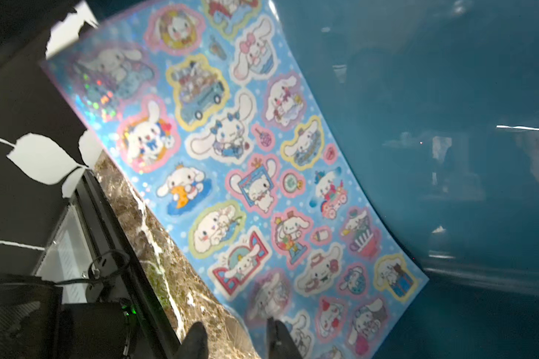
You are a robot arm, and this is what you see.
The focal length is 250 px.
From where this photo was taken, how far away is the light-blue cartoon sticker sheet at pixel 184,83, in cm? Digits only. 9.2
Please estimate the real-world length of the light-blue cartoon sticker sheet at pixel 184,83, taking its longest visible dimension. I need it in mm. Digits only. 175
